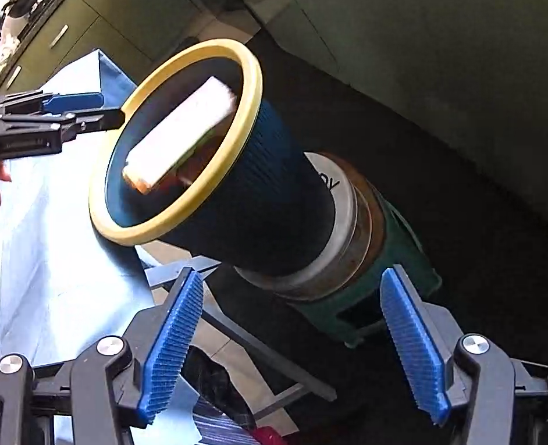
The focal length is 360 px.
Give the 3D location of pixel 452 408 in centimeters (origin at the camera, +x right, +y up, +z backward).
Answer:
(3.7, -4.0, -6.1)

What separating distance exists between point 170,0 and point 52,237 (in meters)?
1.86

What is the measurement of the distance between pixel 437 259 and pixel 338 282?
1.192ft

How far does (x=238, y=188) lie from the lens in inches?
12.10

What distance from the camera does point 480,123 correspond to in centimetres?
54.4

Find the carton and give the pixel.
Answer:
(180,130)

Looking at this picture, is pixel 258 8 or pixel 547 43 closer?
pixel 547 43

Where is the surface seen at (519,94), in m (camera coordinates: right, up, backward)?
(0.333, 0.166, -0.380)

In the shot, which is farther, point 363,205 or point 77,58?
point 77,58

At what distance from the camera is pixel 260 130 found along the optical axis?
0.31 meters

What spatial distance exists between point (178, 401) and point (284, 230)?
0.21 m

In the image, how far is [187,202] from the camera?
266 millimetres

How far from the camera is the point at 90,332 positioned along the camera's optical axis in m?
0.25

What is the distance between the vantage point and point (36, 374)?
0.232 feet

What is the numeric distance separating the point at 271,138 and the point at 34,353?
0.30m

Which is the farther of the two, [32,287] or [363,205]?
[363,205]

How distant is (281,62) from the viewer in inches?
50.67

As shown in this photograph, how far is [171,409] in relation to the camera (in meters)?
0.27
